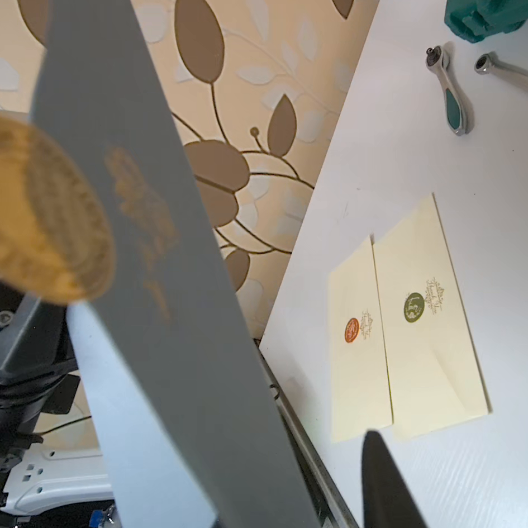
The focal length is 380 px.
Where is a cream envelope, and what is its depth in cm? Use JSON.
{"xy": [436, 383], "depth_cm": 33.8}
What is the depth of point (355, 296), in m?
0.49
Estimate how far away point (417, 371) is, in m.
0.36
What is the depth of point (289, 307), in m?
0.68
